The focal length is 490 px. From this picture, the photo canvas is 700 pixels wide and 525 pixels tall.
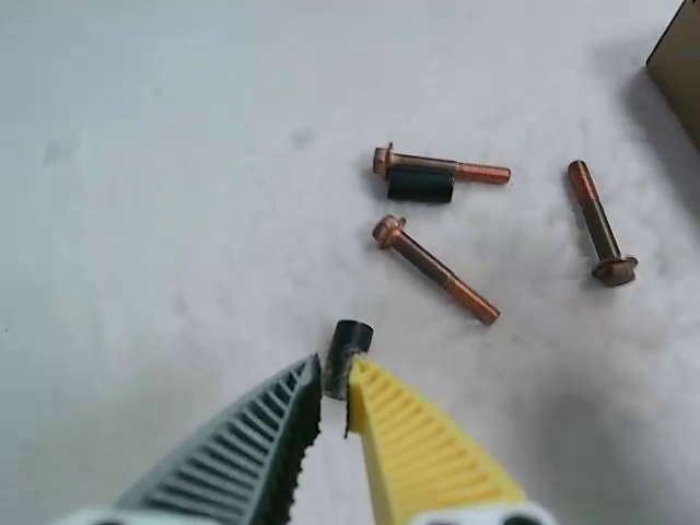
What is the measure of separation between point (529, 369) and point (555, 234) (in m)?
0.073

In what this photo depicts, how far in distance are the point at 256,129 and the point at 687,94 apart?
0.245 metres

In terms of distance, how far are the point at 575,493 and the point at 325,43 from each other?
29.0cm

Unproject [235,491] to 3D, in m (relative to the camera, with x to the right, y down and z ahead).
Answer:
(-0.019, 0.037, 0.079)

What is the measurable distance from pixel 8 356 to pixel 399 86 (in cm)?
25.9

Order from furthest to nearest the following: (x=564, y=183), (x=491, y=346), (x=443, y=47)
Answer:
(x=443, y=47) > (x=564, y=183) > (x=491, y=346)

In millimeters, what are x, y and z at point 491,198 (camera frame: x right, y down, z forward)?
(75, -35, 265)

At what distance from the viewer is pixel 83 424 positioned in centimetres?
22.8

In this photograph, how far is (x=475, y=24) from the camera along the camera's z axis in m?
0.323

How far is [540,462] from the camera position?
0.210 m

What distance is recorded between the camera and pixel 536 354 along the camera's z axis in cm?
22.9

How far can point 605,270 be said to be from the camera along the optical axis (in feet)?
0.767

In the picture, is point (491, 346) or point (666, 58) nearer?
point (491, 346)

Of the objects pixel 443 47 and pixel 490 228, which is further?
pixel 443 47

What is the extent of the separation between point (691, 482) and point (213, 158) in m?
0.283

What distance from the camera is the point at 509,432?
0.216m

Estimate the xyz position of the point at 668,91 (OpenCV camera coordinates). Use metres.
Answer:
(0.185, -0.101, 0.288)

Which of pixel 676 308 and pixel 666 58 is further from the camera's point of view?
pixel 666 58

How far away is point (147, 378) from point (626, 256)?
0.792 ft

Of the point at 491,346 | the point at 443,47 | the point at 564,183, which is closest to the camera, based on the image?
the point at 491,346

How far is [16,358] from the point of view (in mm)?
243

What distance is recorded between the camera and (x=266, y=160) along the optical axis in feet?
0.936

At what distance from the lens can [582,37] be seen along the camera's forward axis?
313 millimetres
